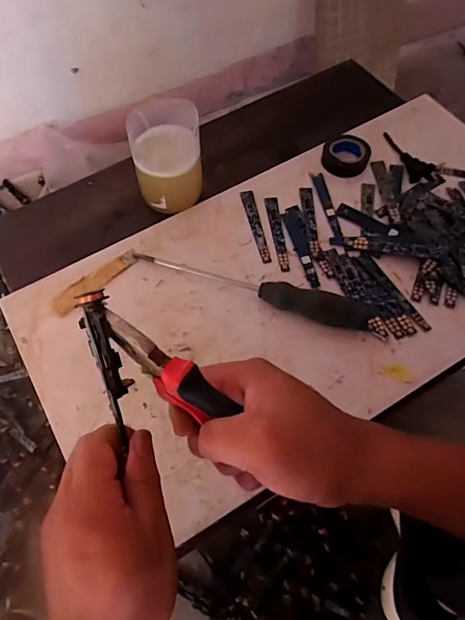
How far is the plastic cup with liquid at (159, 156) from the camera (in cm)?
49.4
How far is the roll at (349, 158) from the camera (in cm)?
53.6
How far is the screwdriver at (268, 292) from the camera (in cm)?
45.3
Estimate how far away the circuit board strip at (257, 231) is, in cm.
50.4
